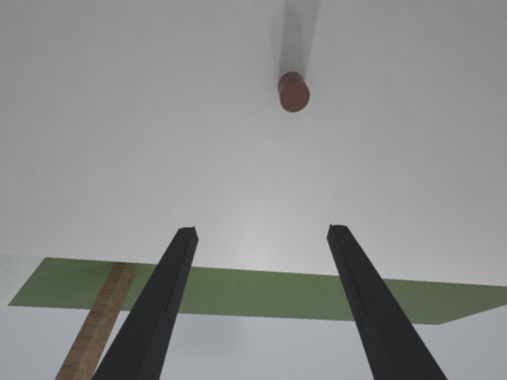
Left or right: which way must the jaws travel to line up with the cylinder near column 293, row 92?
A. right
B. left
A
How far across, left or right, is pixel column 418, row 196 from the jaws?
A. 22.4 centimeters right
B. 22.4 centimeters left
A
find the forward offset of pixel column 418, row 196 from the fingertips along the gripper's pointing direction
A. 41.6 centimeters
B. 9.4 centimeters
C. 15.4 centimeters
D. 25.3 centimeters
C
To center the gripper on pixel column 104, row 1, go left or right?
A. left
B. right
A
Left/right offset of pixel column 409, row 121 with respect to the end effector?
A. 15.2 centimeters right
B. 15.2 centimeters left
A
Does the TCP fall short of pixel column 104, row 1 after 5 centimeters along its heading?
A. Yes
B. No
A
